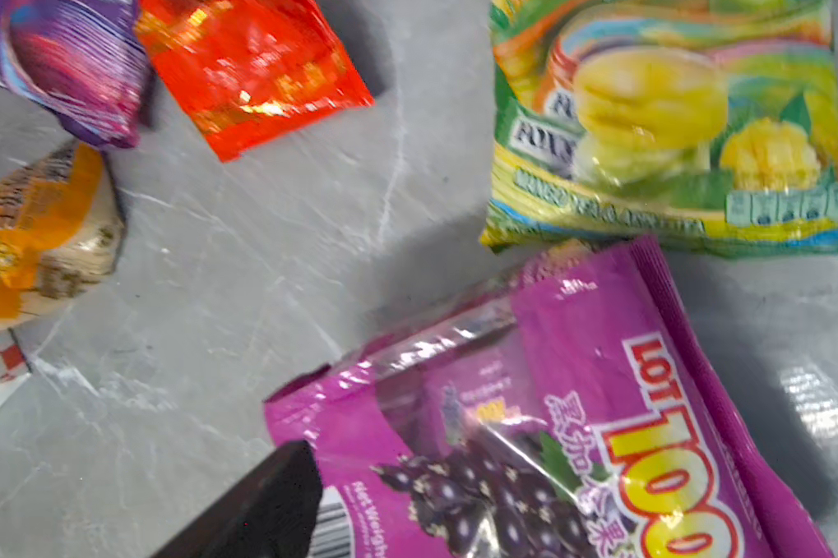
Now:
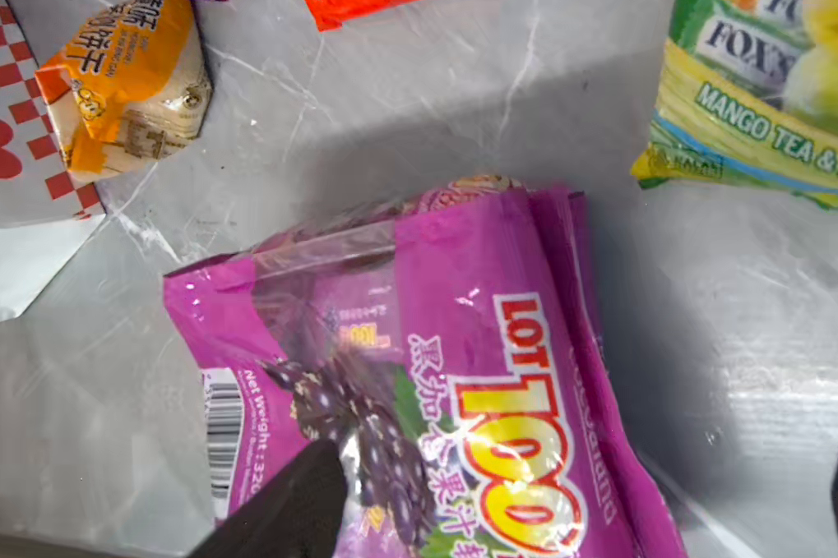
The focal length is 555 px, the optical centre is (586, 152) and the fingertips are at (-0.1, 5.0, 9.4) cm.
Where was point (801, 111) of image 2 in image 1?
[585, 180]
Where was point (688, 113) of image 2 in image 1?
[510, 193]
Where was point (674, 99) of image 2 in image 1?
[500, 184]
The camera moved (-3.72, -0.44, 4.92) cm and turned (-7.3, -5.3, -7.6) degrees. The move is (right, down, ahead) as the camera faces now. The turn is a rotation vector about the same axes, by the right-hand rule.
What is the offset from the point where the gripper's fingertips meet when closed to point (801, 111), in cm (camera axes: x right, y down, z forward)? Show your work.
In image 1: (585, 180)
Lens distortion: small
With the camera's turn undone = (585, 180) rotated by (7.3, 5.3, 7.6) degrees = (637, 112)
Shift in x = 637 - 801 = -164 px
Pixels from centre = 637 - 586 = 51 px
Depth = (focal length · move right - pixels from centre · move ahead) / shift = (555 · (-3.72) - 51 · 4.92) / (-164) = (-2064.6 - 250.92) / (-164) = -2315.52 / (-164) = 14.1 cm
Right of the camera = (x - centre x) · depth / focal length = (801 - 586) · 14.1 / 555 = 5.5 cm
Down from the camera = (y - centre y) · depth / focal length = (111 - 152) · 14.1 / 555 = -1.0 cm
Offset = (right, down, depth) - fingertips = (5.5, -1.0, 14.1) - (-0.1, 5.0, 9.4) = (5.6, -6.0, 4.7) cm
Between the fingers? no
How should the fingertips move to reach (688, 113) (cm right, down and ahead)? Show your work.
In image 1: (510, 193)
Lens distortion: small
With the camera's turn undone = (510, 193) rotated by (7.3, 5.3, 7.6) degrees = (562, 115)
Shift in x = 562 - 688 = -126 px
Pixels from centre = 562 - 586 = -24 px
Depth = (focal length · move right - pixels from centre · move ahead) / shift = (555 · (-3.72) - (-24) · 4.92) / (-126) = (-2064.6 - (-118.08)) / (-126) = -1946.52 / (-126) = 15.4 cm
Right of the camera = (x - centre x) · depth / focal length = (688 - 586) · 15.4 / 555 = 2.8 cm
Down from the camera = (y - centre y) · depth / focal length = (113 - 152) · 15.4 / 555 = -1.1 cm
Offset = (right, down, depth) - fingertips = (2.8, -1.1, 15.4) - (-0.1, 5.0, 9.4) = (2.9, -6.1, 6.0) cm
Between the fingers? no
